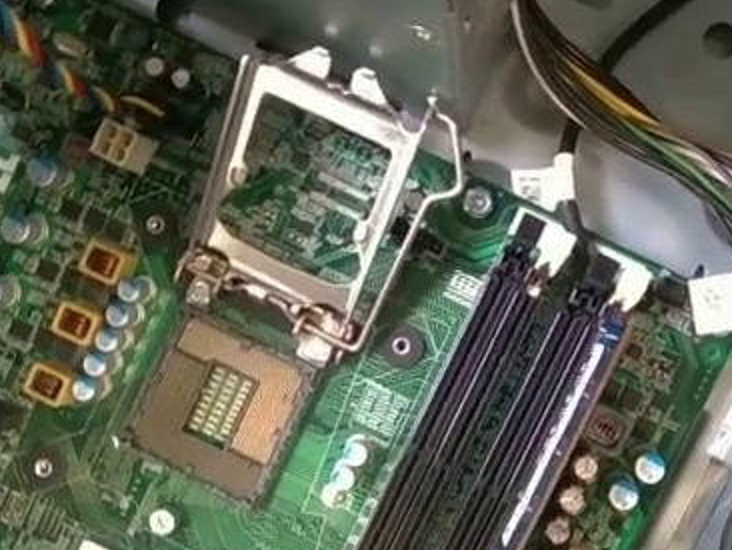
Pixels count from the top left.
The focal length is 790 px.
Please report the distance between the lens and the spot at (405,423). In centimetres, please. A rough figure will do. 21
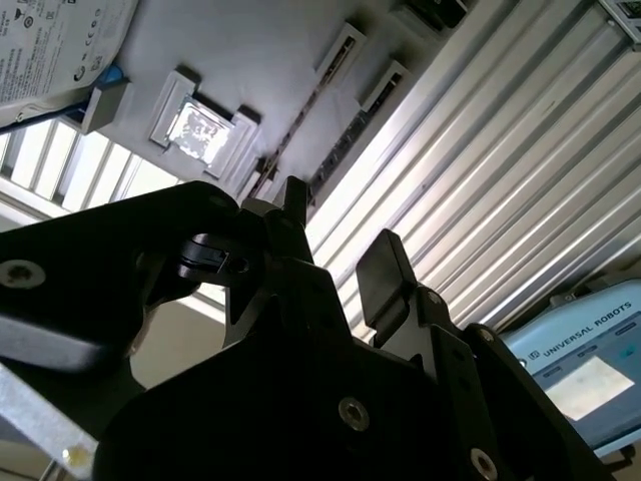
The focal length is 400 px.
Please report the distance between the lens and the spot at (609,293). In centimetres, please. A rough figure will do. 32
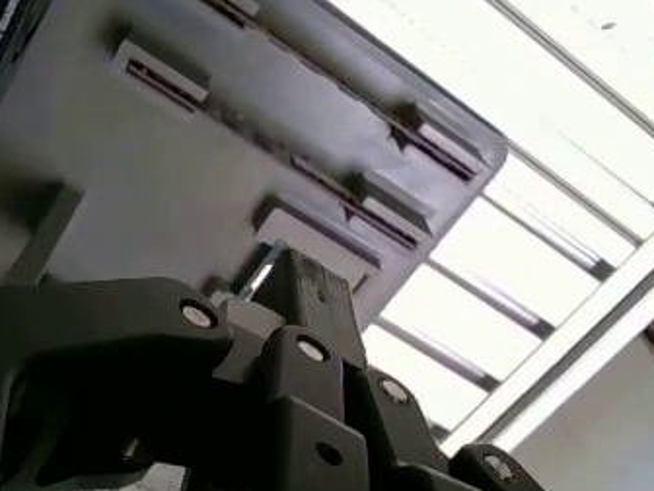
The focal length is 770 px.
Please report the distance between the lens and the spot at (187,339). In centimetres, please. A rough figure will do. 11
